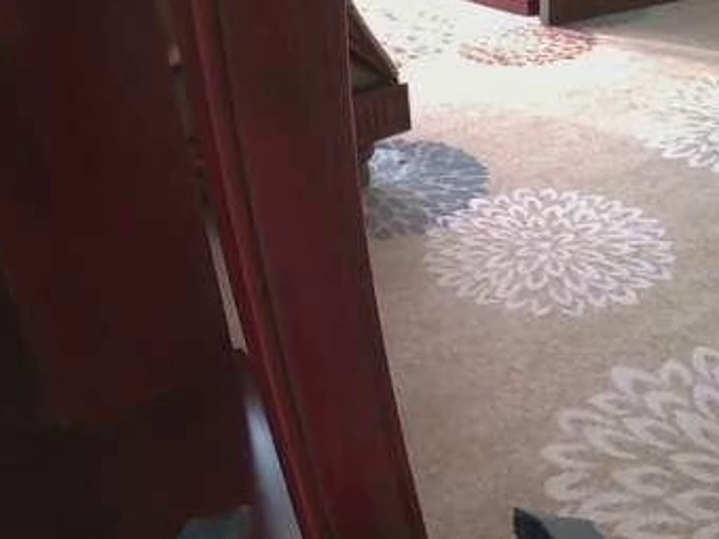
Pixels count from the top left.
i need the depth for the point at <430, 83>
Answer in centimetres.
It's about 169.2 centimetres away.
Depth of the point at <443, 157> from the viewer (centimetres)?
Somewhere near 138.5 centimetres.
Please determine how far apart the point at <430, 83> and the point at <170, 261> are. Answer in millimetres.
About 1032 millimetres apart.
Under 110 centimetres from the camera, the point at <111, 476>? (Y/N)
Y.
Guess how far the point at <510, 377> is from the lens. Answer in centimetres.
Somewhere near 88.7 centimetres.
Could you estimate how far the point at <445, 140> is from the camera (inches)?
Estimated at 56.9 inches.
